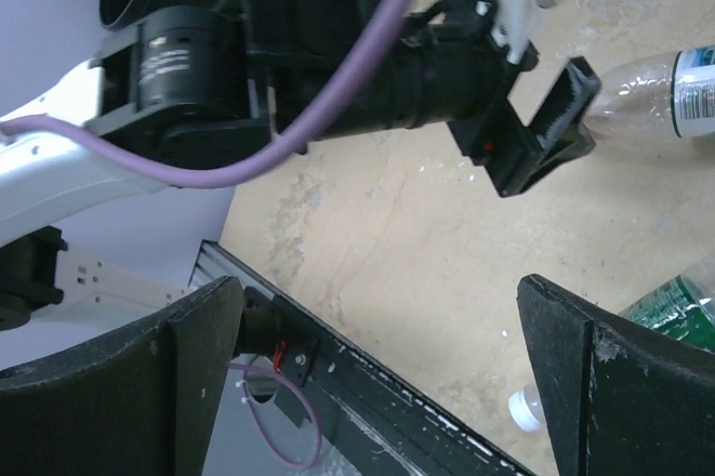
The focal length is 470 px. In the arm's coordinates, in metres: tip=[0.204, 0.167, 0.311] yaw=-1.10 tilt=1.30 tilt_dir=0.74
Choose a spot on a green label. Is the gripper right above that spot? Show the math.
Green label: pixel (666, 311)
Where the gripper would land: (650, 335)
Error right in the image ≈ 0.027 m
Error up in the image ≈ 0.011 m
Image right, in the arm's axes = (cos(yaw), sin(yaw)) = (cos(-1.10), sin(-1.10)) = (0.454, -0.891)
Image up, in the arm's axes = (-sin(yaw), cos(yaw)) = (0.891, 0.454)
Move = error right · image right + error up · image up = 0.027 · (0.454, -0.891) + 0.011 · (0.891, 0.454) = (0.022, -0.019) m
Target = tip + move = (0.204, 0.167) + (0.022, -0.019) = (0.226, 0.148) m
Distance to move = √(0.022² + (-0.019)²) = 0.029 m
Lined up (within 0.02 m)? 0.029 ≥ 0.02, so no
